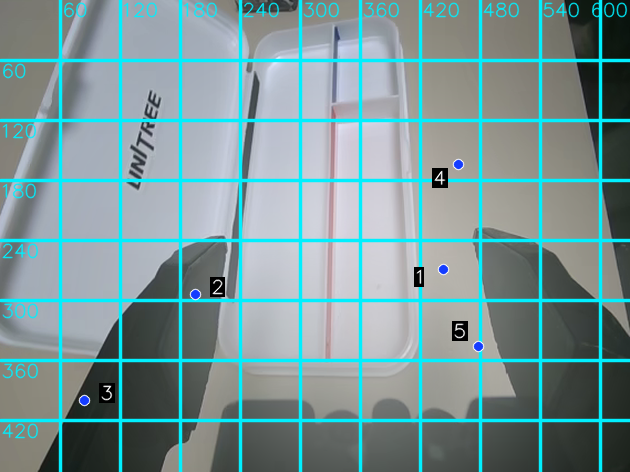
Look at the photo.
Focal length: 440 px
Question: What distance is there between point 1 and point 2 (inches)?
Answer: Approx. 5.9 inches

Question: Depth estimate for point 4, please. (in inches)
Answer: Approx. 9.4 inches

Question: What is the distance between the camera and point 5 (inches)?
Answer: Approx. 8.0 inches

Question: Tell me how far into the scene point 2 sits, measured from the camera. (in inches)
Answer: Approx. 3.9 inches

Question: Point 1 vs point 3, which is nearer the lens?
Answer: Point 3

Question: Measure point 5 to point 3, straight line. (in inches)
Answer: Approx. 7.0 inches

